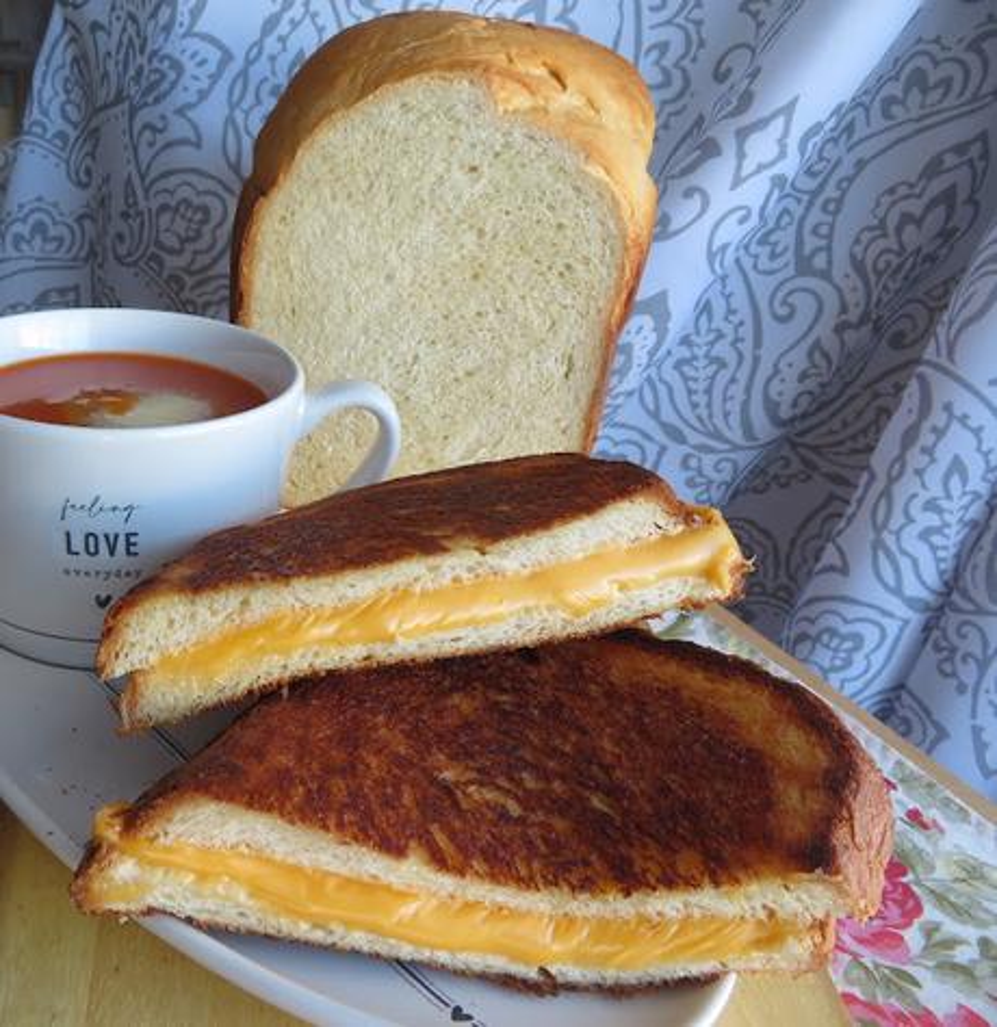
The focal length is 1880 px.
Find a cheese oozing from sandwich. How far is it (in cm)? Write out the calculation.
Position in the image: (428, 911)
Endpoints: (102, 878), (798, 937)
Span in pixels = sqrt((798 - 102)^2 + (937 - 878)^2) = 698 px
Real span ≈ 13.0 cm
Depth = focal length * real span / span in pixels = 1880 * 13.0 / 698 = 35.0 cm
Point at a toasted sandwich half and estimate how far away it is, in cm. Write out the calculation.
Position in the image: (521, 820)
Endpoints: (98, 826), (885, 813)
Span in pixels = sqrt((885 - 98)^2 + (826 - 813)^2) = 787 px
Real span ≈ 14.9 cm
Depth = focal length * real span / span in pixels = 1880 * 14.9 / 787 = 35.6 cm
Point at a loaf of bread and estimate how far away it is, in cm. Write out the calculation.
Position in the image: (449, 232)
Endpoints: (397, 471), (497, 20)
Span in pixels = sqrt((497 - 397)^2 + (471 - 20)^2) = 462 px
Real span ≈ 13.2 cm
Depth = focal length * real span / span in pixels = 1880 * 13.2 / 462 = 53.7 cm
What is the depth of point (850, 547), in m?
0.633
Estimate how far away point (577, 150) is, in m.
0.513
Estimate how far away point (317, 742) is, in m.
0.364
